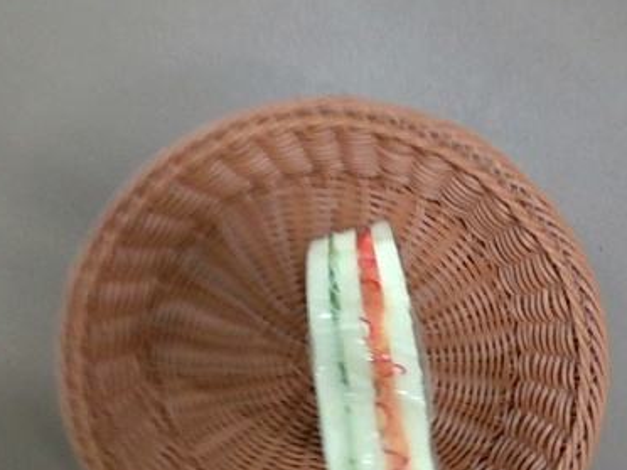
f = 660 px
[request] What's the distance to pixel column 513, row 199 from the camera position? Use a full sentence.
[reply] The range from the camera to pixel column 513, row 199 is 0.322 m.
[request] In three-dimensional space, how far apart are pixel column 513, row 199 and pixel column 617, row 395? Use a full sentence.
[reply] The vector from pixel column 513, row 199 to pixel column 617, row 395 has a length of 0.161 m.
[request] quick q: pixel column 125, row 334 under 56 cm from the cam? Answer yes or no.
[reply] Yes.
